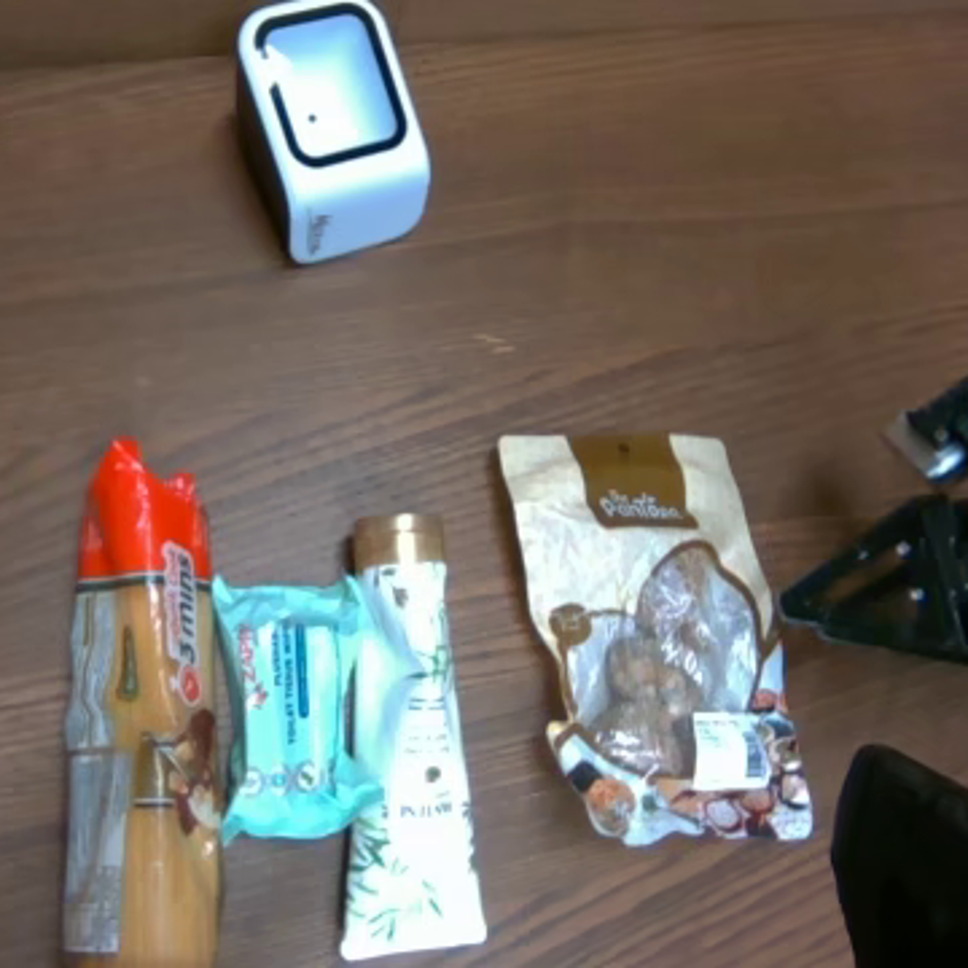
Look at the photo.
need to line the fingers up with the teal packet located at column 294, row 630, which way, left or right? left
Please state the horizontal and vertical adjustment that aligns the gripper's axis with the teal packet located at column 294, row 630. 1.3 inches left and 7.3 inches down
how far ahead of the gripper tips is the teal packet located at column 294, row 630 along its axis around 11.4 inches
